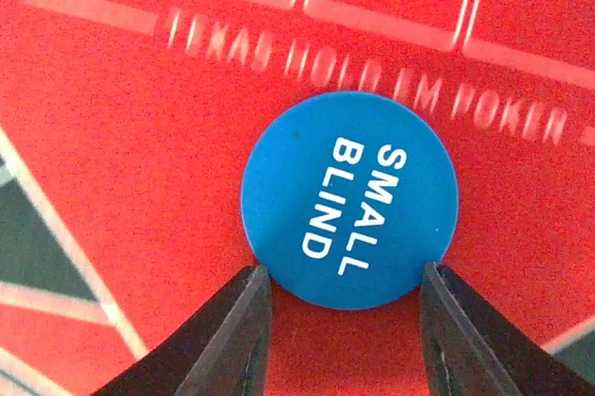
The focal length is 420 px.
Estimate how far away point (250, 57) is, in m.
0.092
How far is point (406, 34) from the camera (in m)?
0.093
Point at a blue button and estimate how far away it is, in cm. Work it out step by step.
Pixel: (351, 195)
Endpoints: (241, 200), (457, 200)
Apparent size = 457 - 241 = 216 px
Real size ≈ 4.5 cm
Distance = focal length × real size / apparent size = 420 × 4.5 / 216 = 8.8 cm
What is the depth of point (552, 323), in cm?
9.7
